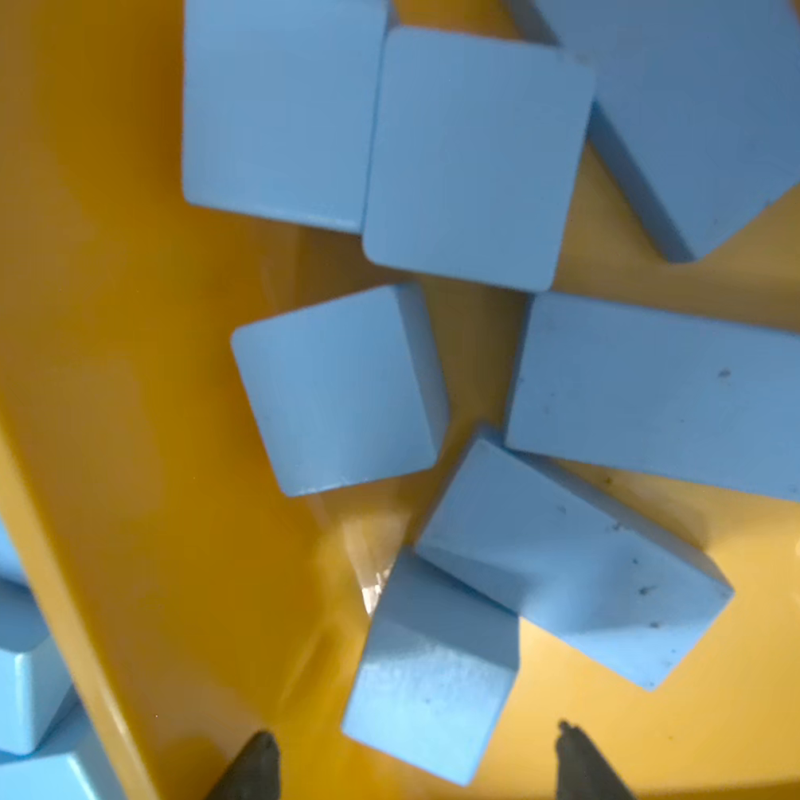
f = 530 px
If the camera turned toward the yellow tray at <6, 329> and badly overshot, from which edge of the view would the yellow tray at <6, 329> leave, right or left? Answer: Right
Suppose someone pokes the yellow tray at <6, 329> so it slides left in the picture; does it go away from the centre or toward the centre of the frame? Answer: Away from the centre
